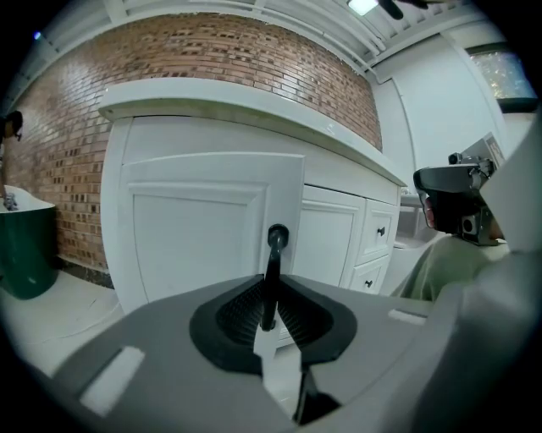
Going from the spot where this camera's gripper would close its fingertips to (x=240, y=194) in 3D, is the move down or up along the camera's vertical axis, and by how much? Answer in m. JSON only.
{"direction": "up", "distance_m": 0.073}

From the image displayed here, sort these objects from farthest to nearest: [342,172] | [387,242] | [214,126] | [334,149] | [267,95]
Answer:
1. [387,242]
2. [342,172]
3. [334,149]
4. [214,126]
5. [267,95]

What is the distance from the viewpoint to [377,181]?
1.176 ft

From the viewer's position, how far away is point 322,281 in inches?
12.31

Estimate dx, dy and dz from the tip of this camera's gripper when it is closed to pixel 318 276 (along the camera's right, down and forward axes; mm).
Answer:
(118, 109, 195)

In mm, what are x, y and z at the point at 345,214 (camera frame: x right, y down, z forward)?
(199, 0, 315)

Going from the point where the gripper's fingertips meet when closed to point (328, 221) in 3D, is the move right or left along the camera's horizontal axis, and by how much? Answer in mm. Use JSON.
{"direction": "right", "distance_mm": 131}

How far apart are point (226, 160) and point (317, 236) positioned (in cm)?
25.4

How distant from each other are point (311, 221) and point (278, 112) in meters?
0.224

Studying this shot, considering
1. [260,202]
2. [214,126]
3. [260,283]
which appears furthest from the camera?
[214,126]

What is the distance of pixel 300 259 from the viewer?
0.914 ft

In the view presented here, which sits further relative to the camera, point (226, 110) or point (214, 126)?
point (214, 126)

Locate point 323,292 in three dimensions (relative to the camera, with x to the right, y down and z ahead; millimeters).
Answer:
(33, 50, 71)

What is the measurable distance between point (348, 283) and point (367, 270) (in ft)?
0.390

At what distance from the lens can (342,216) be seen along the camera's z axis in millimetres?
313

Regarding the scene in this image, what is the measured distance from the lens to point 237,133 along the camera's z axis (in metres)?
0.203

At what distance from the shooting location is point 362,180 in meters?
0.328

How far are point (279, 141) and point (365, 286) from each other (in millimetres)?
607

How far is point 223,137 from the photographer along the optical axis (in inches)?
7.74

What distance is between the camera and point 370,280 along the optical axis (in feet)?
1.394

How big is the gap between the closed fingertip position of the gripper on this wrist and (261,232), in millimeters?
42

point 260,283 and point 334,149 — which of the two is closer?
point 260,283

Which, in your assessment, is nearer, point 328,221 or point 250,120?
point 250,120

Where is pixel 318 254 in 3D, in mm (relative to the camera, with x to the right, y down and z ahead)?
(115, 98, 295)

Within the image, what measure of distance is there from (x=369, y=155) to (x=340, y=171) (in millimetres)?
104

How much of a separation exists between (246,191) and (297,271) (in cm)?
23.9

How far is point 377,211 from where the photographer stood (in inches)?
14.71
